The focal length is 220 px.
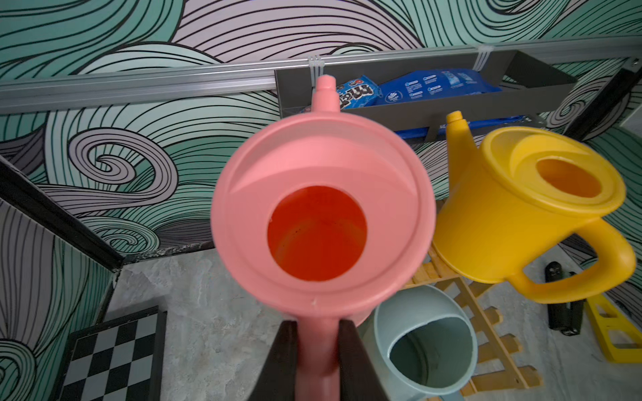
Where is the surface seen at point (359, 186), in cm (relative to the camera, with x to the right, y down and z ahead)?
(1.8, -0.7, 9.7)

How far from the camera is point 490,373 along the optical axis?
14.10 inches

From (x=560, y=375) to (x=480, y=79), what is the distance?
1.730ft

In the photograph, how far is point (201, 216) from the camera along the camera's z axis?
1.840 ft

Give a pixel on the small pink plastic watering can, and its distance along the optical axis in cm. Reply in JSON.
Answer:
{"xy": [313, 153], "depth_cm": 10.5}

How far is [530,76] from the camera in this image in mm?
361

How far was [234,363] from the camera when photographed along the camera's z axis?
43.6cm

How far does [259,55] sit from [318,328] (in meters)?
0.388

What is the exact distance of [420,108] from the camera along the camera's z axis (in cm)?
27.8

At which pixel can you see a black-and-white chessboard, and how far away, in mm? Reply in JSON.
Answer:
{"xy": [111, 358], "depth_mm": 411}

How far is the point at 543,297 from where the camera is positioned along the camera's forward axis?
0.203 meters

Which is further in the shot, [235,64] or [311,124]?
[235,64]

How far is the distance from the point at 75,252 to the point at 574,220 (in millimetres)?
810

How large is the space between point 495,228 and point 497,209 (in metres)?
0.019

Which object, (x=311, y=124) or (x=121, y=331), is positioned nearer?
(x=311, y=124)

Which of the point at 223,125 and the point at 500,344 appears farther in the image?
the point at 223,125

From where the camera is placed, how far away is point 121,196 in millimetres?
477

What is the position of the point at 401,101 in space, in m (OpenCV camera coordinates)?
(0.125, -0.144, 0.336)

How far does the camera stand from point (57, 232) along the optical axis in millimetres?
461
